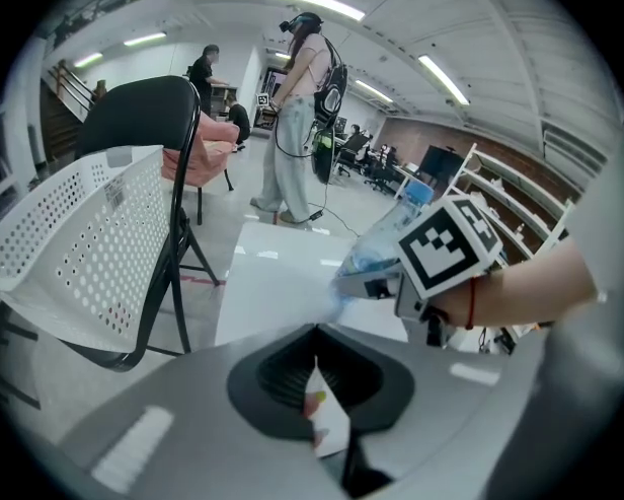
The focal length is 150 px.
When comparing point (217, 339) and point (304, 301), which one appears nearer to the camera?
point (217, 339)

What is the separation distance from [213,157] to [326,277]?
1.01m

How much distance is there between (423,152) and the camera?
323.8 centimetres

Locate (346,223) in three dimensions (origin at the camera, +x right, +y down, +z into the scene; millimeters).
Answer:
(375, -283, 1596)

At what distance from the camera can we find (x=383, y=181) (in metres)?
3.73

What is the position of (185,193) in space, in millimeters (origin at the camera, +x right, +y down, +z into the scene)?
(-1126, -504, 1086)

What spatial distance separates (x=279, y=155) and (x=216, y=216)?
638mm

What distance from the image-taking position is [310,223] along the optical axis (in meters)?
1.35

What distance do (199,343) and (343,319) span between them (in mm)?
597

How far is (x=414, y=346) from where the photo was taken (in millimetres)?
70

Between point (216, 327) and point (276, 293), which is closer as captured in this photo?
point (276, 293)

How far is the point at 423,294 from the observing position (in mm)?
108

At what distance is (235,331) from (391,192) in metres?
4.86

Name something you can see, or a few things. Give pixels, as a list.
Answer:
- person [299, 122]

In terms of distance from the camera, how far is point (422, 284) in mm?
110

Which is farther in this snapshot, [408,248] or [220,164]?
[220,164]

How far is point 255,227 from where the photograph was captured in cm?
40.2

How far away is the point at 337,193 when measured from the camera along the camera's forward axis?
224.2 centimetres
